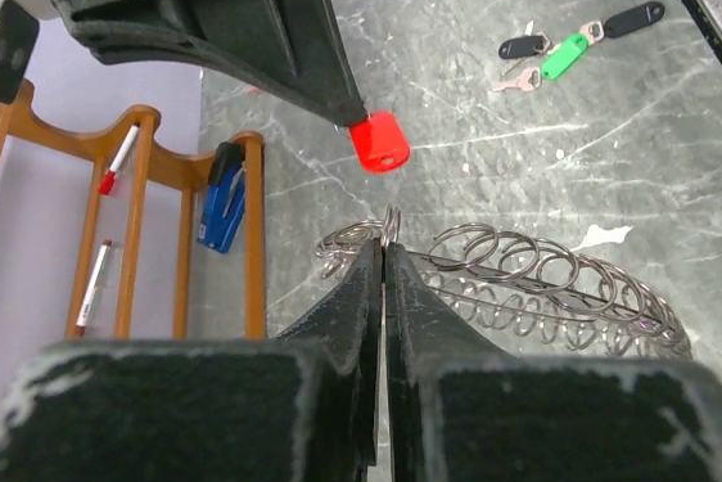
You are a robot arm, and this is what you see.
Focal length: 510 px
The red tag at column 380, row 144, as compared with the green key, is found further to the left in the image.
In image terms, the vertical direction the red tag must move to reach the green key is up.
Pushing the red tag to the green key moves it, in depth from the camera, farther
